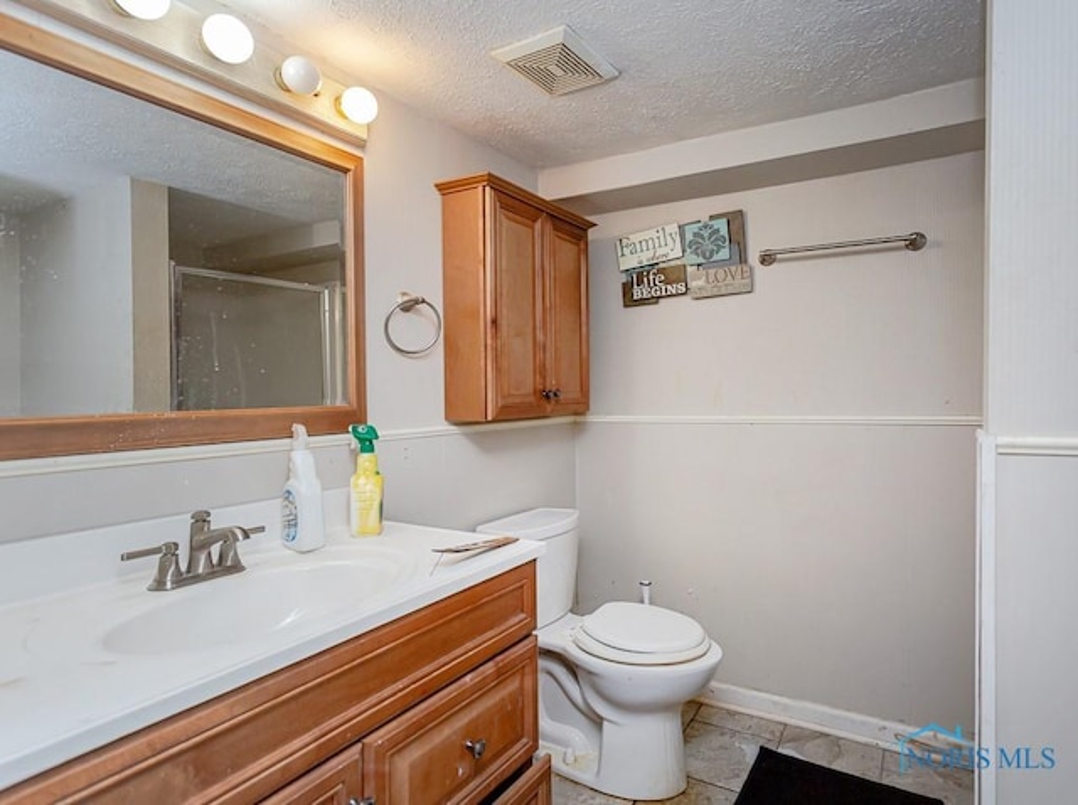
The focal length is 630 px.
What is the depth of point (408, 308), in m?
1.87
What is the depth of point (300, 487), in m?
1.40
